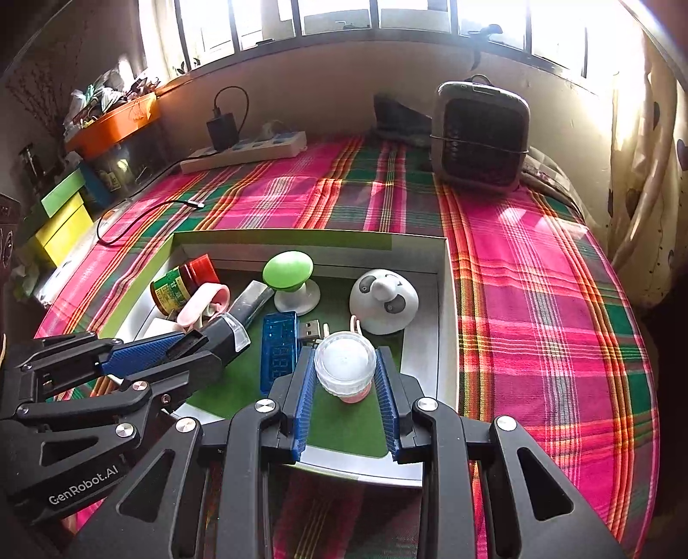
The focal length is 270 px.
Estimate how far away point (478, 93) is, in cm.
19.7
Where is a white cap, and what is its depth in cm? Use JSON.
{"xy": [345, 357], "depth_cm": 11.4}
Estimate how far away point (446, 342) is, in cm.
13.8
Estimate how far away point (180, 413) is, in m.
0.13
